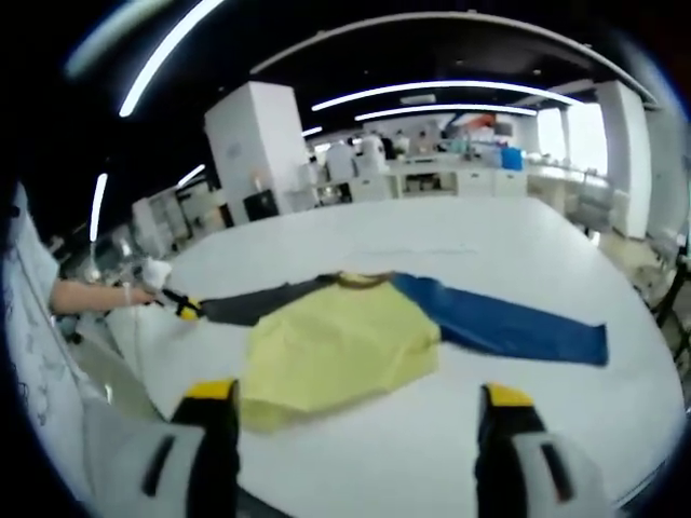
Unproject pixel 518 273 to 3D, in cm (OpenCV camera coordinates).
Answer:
(34.7, -1.3, 39.1)

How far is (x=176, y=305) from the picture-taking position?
0.452m

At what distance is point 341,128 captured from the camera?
5445 millimetres

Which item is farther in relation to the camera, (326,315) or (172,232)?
(172,232)

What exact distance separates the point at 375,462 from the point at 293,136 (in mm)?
3618

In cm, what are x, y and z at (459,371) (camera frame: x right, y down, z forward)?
(13.7, 12.1, 25.8)

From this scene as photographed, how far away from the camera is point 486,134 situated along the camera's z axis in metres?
4.536

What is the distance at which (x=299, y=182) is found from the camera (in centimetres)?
264.8

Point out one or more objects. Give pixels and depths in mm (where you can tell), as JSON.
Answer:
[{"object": "garment", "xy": [335, 351], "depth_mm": 328}, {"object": "white desk", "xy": [561, 270]}]

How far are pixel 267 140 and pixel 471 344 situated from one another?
3.077 meters

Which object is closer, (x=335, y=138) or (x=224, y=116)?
(x=224, y=116)

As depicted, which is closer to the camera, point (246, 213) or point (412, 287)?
point (412, 287)

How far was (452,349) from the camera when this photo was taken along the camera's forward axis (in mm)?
292

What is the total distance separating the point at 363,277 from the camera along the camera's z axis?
0.494m

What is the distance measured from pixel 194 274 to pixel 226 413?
101.6 centimetres

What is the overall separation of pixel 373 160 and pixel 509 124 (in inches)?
159.21

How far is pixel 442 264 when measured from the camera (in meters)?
0.487

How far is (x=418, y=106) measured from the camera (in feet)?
15.656
